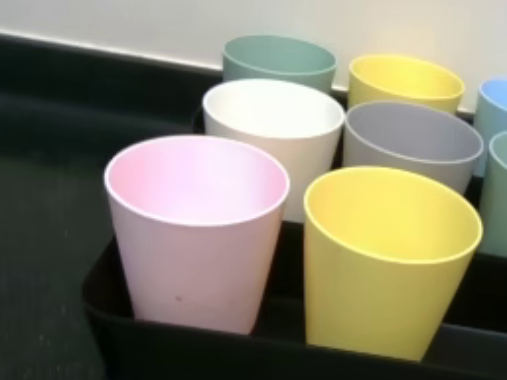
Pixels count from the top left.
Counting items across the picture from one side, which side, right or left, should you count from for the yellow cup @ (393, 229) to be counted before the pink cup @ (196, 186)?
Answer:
Right
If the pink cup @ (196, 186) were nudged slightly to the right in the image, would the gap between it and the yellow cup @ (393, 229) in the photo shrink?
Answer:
Yes
